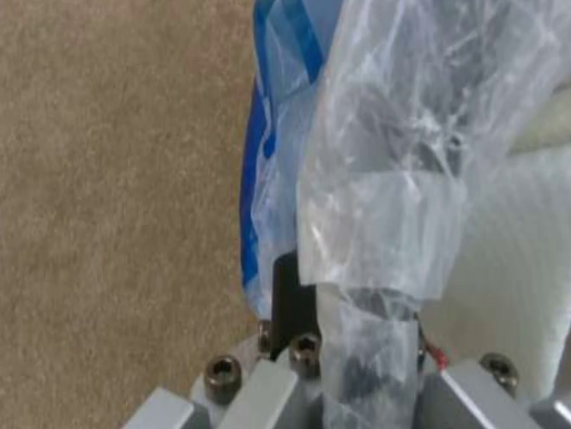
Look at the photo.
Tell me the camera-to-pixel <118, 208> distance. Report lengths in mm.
368 millimeters
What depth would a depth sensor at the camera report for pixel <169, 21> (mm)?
431 millimeters
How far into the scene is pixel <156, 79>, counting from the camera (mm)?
410 millimeters
